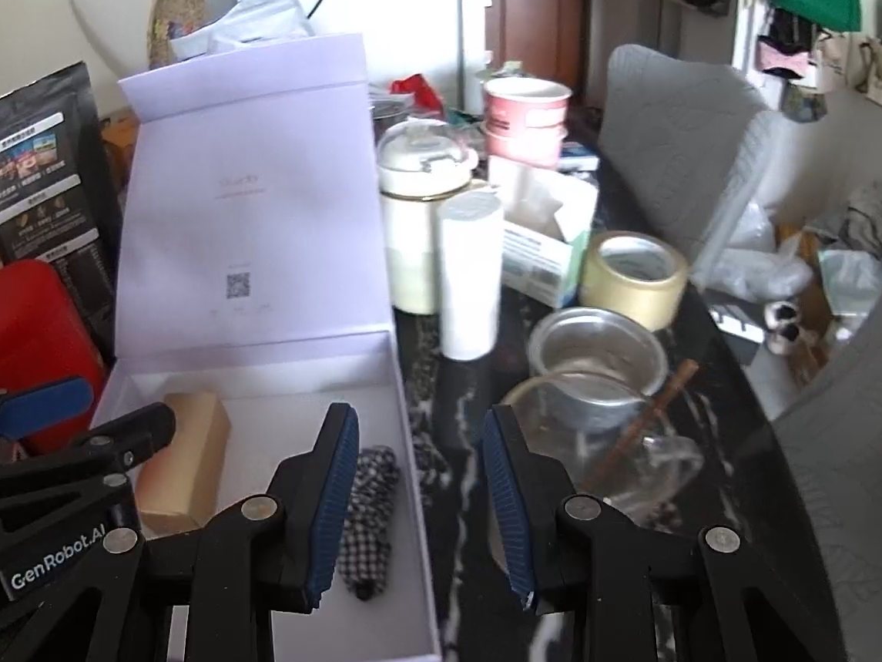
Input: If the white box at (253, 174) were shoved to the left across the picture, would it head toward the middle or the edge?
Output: the edge
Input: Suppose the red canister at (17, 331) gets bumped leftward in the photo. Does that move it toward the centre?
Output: no
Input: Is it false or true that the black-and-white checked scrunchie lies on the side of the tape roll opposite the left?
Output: false
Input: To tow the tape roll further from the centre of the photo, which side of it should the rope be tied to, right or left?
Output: right
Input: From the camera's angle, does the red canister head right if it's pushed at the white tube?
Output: yes
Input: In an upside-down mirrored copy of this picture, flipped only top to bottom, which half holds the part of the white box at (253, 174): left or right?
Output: left
